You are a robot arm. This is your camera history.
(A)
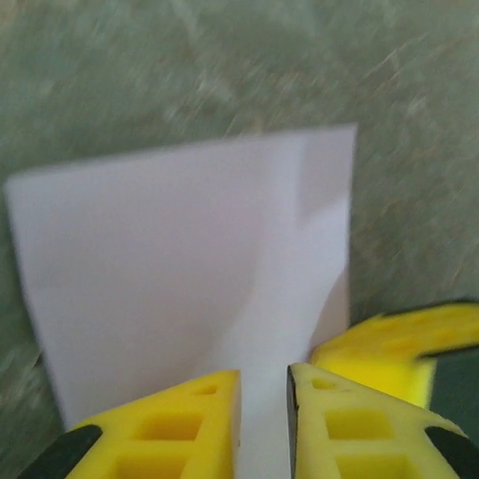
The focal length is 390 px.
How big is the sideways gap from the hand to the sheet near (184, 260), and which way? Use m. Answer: left: 0.024
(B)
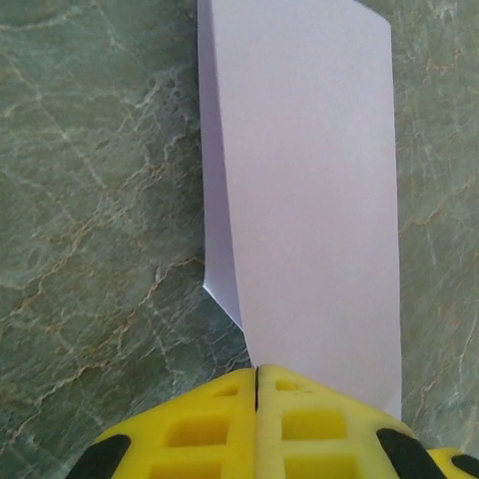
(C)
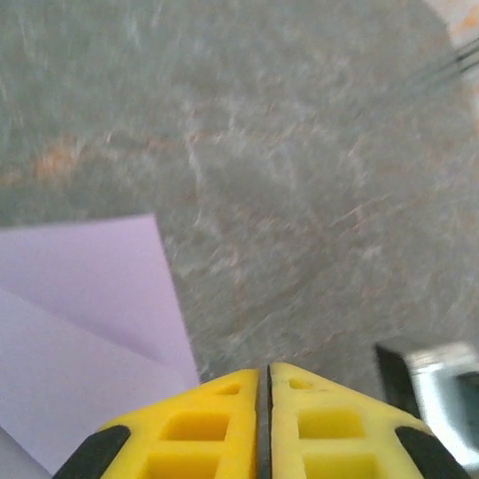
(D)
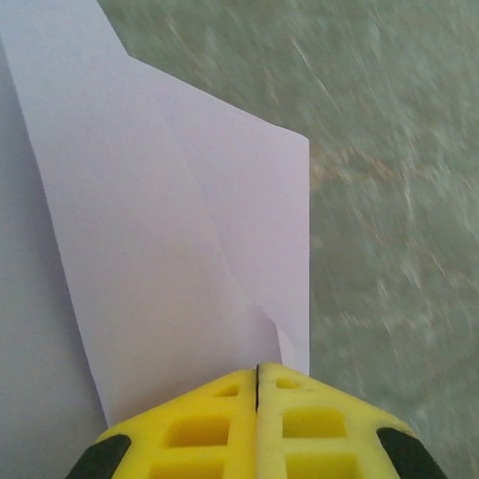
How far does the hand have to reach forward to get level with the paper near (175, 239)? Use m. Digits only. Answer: 0.015
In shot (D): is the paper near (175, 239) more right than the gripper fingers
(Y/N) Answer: N.
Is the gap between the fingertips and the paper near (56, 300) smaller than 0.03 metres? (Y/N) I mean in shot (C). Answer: N.
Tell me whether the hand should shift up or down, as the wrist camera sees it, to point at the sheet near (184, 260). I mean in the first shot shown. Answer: up
